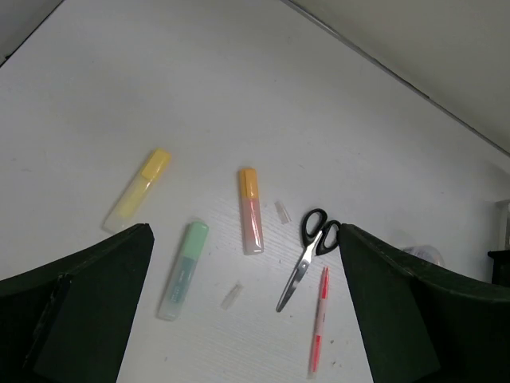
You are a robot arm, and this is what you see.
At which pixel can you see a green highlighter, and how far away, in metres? (184, 270), 0.371 meters
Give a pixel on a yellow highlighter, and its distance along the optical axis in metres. (137, 191), 0.378 meters
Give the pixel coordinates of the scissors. (310, 255)
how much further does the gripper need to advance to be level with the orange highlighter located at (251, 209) 0.169 meters
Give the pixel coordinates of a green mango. I can't tell, because I don't see any green mango.
